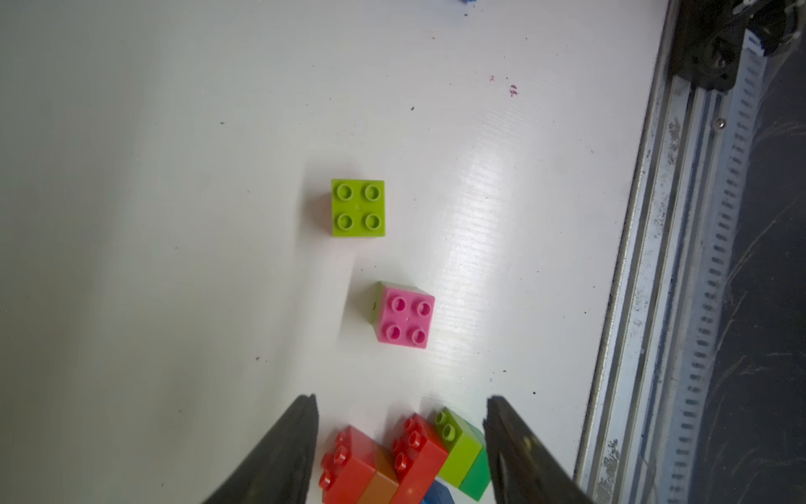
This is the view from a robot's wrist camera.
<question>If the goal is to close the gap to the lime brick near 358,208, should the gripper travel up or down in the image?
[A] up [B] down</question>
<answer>A</answer>
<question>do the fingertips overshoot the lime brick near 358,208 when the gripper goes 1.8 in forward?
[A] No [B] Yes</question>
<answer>A</answer>
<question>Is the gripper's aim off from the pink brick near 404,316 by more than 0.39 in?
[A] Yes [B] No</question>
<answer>A</answer>
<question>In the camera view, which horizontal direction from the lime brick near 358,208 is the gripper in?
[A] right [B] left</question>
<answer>A</answer>
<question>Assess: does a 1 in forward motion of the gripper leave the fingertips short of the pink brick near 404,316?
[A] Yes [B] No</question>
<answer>A</answer>
